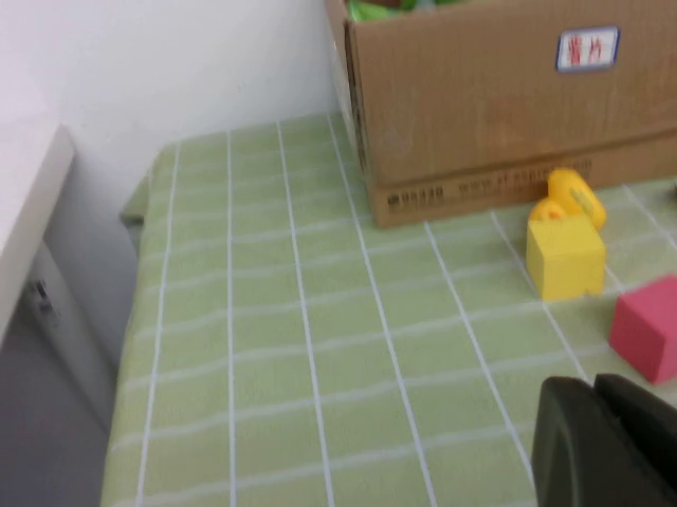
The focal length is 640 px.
[INFO] the spot at (x=561, y=274) → the spot at (x=451, y=67) length (cm): 14.9
[INFO] point-to-point distance the spot at (x=149, y=24)–the spot at (x=63, y=154) (cm): 15.7
[INFO] the spot at (x=65, y=227) z-depth (cm): 74.2
[INFO] the spot at (x=149, y=24) observed depth (cm): 61.4
[INFO] depth to the spot at (x=561, y=274) (cm): 40.1
